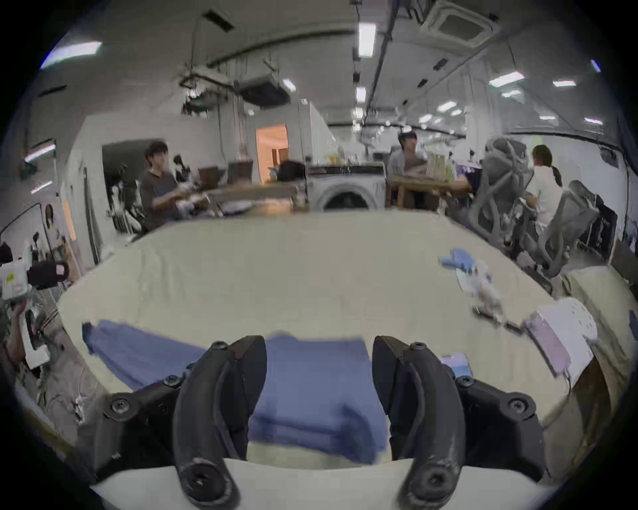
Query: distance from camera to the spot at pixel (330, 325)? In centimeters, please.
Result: 32.6 cm.
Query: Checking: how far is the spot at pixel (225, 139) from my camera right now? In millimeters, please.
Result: 4975 mm.
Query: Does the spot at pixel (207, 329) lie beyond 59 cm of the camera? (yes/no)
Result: No.
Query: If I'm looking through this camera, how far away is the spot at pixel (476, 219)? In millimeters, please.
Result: 1022 mm.
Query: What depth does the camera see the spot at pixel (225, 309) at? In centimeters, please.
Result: 37.2 cm.
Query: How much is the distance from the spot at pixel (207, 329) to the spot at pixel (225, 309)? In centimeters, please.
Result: 6.3 cm.
